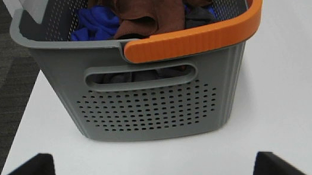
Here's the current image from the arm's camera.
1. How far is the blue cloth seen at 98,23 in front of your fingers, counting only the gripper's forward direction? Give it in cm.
Approximately 39.2 cm.
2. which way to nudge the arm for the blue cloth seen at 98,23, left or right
Left.
